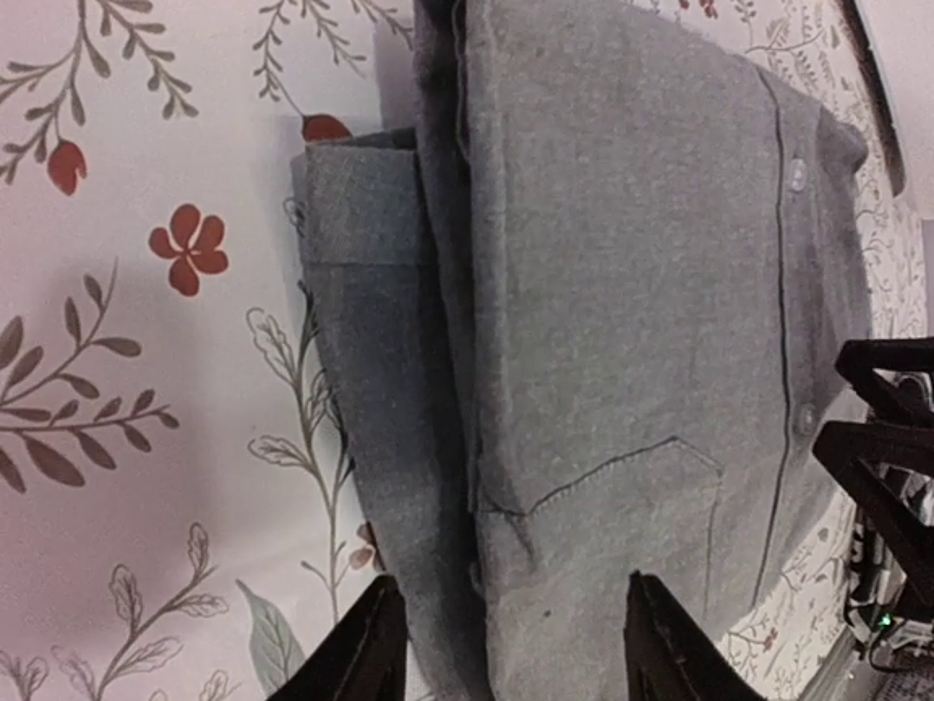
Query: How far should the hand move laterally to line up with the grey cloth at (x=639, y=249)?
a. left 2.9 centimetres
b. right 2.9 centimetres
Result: b
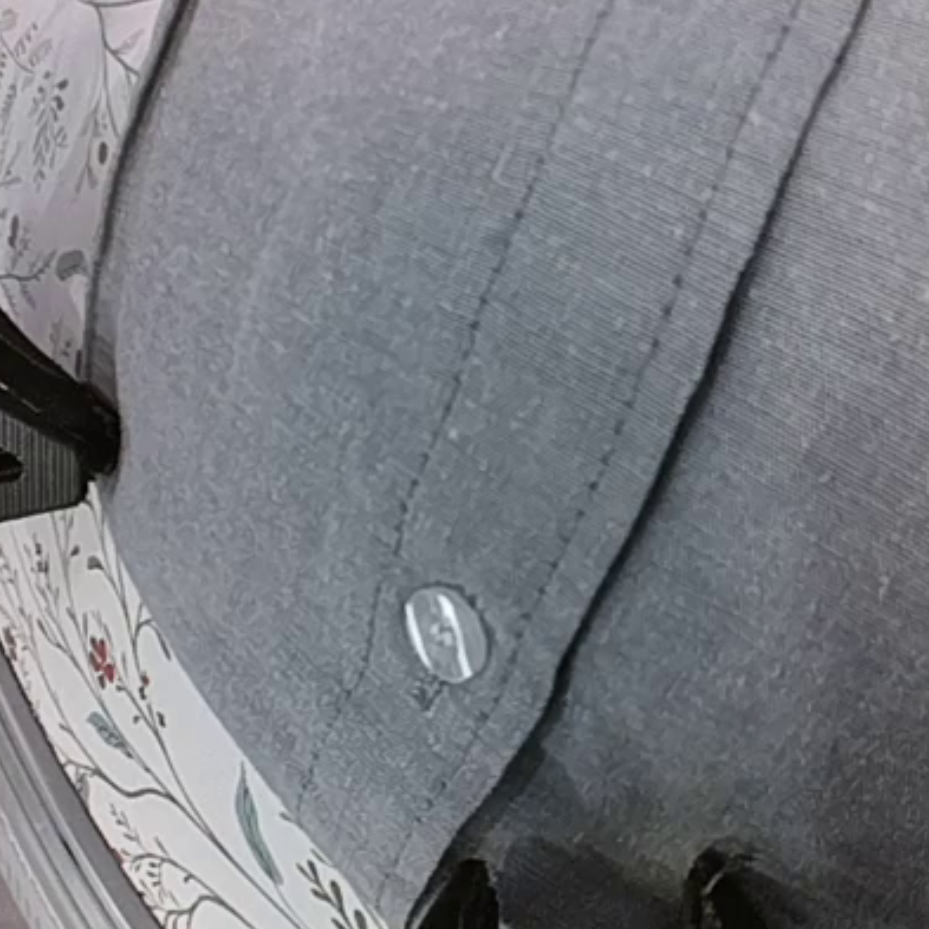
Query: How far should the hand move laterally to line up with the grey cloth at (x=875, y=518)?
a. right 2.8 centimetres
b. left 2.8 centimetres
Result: a
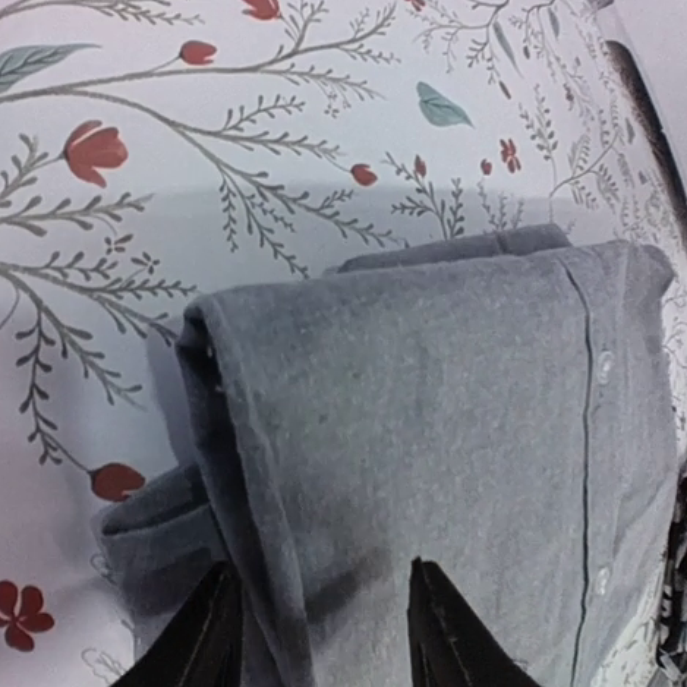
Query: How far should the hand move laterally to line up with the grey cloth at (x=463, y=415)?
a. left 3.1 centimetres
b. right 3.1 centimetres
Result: b
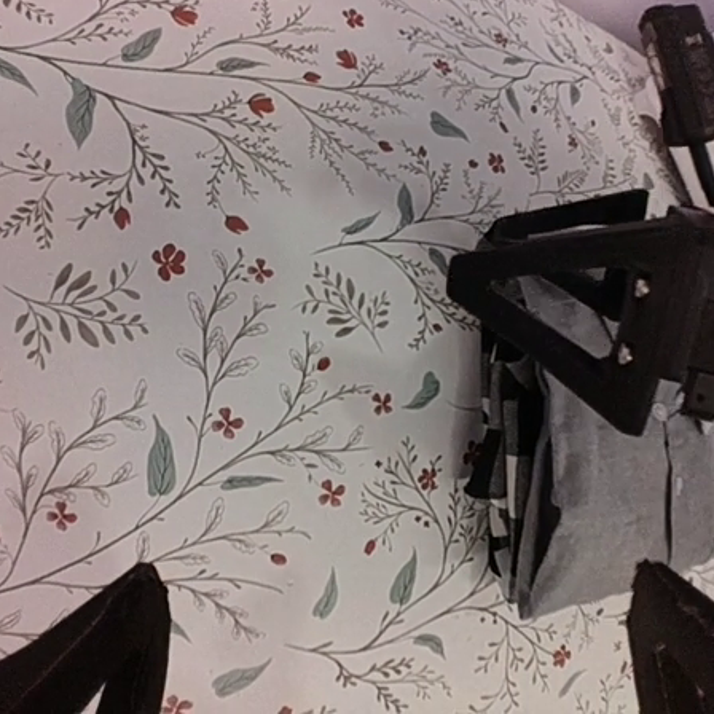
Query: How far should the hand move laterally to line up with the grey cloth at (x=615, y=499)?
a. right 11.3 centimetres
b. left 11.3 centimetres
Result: a
